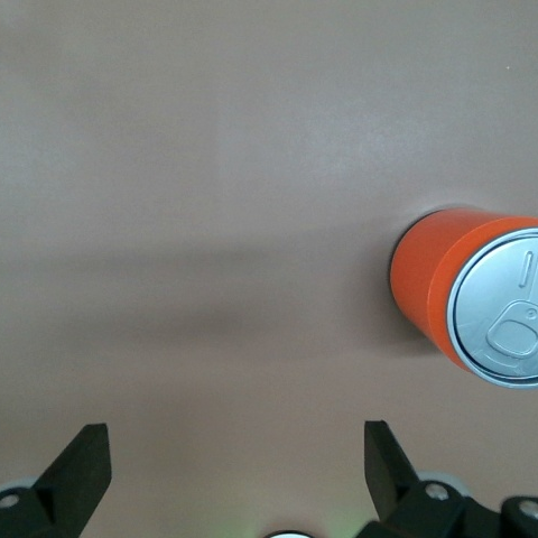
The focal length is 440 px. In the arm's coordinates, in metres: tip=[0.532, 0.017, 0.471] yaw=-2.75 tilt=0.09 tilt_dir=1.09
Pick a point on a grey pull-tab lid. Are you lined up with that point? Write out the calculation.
Grey pull-tab lid: at (534, 299)
Going straight down, the gripper lands at: (278, 255)
Offset right in the image: about 0.259 m
Offset up in the image: about -0.019 m
Image right, in the arm's axes = (cos(yaw), sin(yaw)) = (cos(-2.75), sin(-2.75)) = (-0.924, -0.382)
Image up, in the arm's axes = (-sin(yaw), cos(yaw)) = (0.382, -0.924)
Move = offset right * image right + offset up * image up = 0.259 * (-0.924, -0.382) + (-0.019) * (0.382, -0.924) = (-0.247, -0.081) m
Target = tip + move = (0.532, 0.017) + (-0.247, -0.081) = (0.285, -0.064) m
Length of the move = sqrt((-0.247)^2 + (-0.081)^2) = 0.260 m
Lined up (within 0.02 m)? 0.260 >= 0.02, so no
